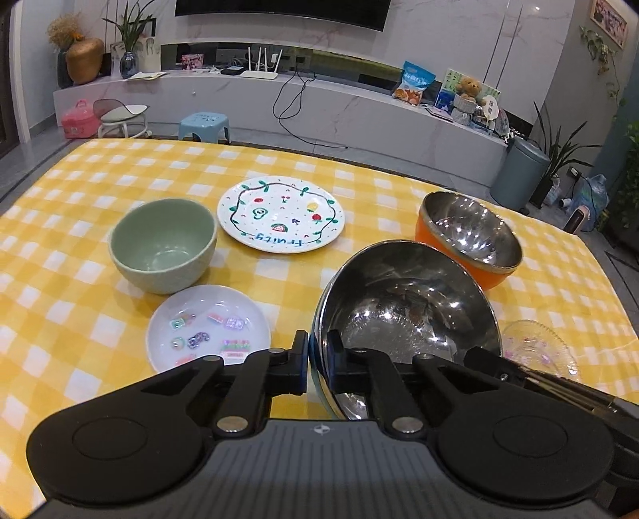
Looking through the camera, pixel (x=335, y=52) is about 1377 mm away.
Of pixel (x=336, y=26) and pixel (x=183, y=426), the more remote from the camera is pixel (x=336, y=26).
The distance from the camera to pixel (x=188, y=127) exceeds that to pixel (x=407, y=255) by 963 mm.
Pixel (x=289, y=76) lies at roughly 1397 mm from the camera.
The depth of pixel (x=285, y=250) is 289 mm.
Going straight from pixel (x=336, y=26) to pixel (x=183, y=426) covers 1825 mm.
